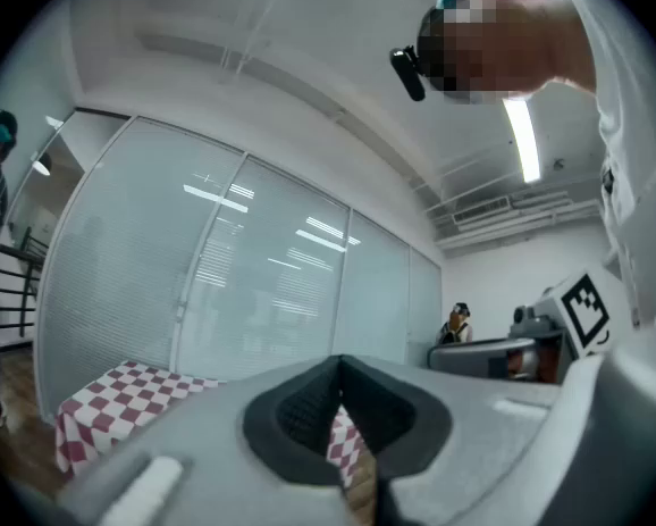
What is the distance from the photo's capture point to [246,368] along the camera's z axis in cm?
93.8

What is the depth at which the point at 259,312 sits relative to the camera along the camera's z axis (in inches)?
42.40

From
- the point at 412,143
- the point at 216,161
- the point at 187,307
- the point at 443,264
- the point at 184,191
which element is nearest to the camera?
the point at 187,307

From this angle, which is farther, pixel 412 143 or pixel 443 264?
pixel 443 264

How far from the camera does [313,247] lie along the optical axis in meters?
1.412

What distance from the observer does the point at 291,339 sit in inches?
44.99

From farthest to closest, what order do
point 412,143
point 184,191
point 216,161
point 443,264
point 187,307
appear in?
point 443,264, point 412,143, point 216,161, point 184,191, point 187,307

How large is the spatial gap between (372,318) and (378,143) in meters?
2.304

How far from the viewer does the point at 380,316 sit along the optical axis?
5.448 ft

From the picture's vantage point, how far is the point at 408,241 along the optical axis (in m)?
2.187

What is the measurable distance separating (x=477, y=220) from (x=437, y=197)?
2.594 ft

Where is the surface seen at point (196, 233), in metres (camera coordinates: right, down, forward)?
(-0.835, -0.196, 0.942)

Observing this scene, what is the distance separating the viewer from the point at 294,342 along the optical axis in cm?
115.0

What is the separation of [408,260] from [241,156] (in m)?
2.161

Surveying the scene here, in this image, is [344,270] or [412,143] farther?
[412,143]

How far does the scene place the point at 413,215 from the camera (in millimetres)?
2442

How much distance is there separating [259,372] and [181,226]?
106.9 centimetres

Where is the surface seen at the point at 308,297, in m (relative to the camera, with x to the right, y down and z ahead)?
(-0.153, 0.261, 1.291)

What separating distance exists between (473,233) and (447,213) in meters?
0.688

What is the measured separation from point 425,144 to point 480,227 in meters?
1.526

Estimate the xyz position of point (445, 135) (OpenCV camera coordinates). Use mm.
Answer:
(1430, -1600, 1592)

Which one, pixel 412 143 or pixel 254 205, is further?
pixel 412 143

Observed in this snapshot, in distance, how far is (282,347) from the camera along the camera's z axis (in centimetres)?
109.6
